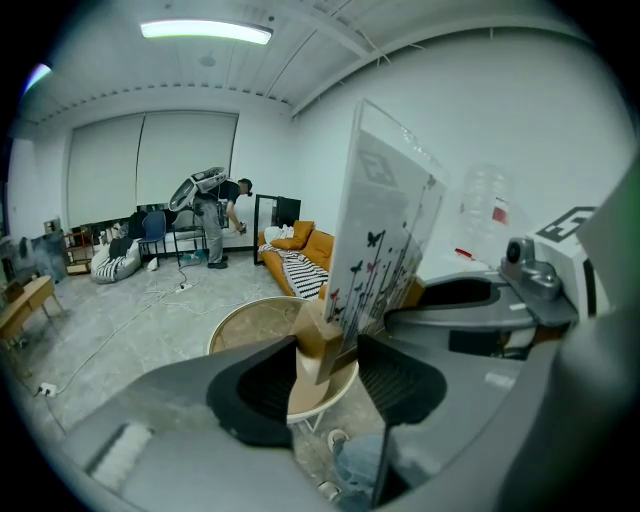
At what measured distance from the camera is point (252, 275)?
180.5 centimetres

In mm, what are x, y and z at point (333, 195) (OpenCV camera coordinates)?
(109, -702, 1597)

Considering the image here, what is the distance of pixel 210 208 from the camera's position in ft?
5.089

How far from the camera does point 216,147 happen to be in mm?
1824

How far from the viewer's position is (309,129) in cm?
184.9

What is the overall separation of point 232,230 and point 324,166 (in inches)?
72.24

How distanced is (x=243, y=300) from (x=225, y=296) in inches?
8.12

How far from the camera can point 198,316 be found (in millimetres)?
1004

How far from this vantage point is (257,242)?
195.7cm

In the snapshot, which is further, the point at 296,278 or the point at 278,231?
the point at 278,231

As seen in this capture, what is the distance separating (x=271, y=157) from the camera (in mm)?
2219

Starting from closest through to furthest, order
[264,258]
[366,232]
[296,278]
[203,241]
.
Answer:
[366,232], [296,278], [264,258], [203,241]

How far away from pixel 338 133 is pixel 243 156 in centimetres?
160.2

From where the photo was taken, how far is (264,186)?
235.1cm

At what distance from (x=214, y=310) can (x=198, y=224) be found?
133.1cm

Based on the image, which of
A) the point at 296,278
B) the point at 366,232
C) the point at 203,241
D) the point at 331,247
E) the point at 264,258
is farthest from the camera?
the point at 203,241

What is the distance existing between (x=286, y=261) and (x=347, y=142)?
1.384 meters

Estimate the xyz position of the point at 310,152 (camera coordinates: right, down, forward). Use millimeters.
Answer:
(-187, -1520, 1893)

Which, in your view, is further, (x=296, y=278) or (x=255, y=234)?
(x=255, y=234)

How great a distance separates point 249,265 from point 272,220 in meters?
0.730

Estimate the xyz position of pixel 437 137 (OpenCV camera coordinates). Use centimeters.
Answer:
(74.0, -79.1, 68.2)

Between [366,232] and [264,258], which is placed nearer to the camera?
[366,232]

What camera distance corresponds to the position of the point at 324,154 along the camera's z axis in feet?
5.403
